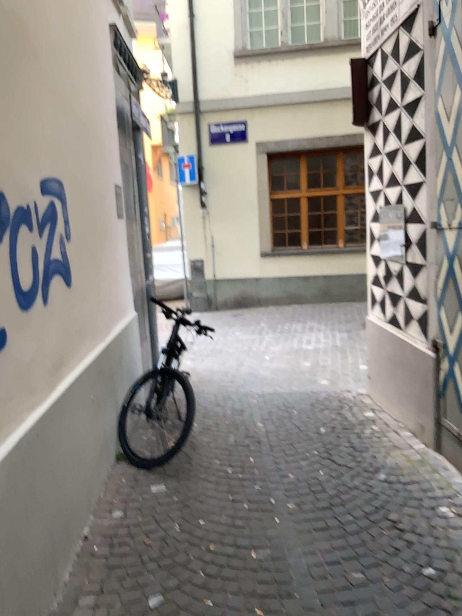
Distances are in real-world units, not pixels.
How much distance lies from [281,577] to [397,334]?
85.9 inches

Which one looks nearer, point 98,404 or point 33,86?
point 33,86

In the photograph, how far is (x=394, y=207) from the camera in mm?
3787

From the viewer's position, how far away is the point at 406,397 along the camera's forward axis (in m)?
3.78

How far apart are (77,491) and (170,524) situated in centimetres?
52

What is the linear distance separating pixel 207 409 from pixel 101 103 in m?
2.62

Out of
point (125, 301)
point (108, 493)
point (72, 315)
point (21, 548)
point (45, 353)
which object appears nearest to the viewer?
point (21, 548)

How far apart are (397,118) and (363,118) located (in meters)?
0.77

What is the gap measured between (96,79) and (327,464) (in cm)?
310

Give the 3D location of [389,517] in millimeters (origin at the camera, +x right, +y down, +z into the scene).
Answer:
(826, 1105, 2721)

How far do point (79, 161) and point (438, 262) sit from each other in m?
2.26

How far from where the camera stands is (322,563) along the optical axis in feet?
7.87

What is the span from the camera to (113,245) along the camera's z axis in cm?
407

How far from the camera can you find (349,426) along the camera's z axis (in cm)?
404

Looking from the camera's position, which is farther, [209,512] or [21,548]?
[209,512]

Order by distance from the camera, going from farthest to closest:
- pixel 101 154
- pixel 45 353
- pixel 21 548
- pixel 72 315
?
pixel 101 154, pixel 72 315, pixel 45 353, pixel 21 548

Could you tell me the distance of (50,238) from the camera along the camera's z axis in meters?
2.51

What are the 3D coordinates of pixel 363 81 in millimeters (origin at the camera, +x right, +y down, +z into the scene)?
(1094, -1868, 4328)

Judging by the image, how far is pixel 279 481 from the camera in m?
3.23

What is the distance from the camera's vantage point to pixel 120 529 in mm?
2668

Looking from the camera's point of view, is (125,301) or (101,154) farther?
(125,301)

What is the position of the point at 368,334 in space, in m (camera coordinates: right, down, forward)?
(1.17, 0.24, 4.47)

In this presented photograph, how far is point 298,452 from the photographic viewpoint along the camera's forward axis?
11.9 feet
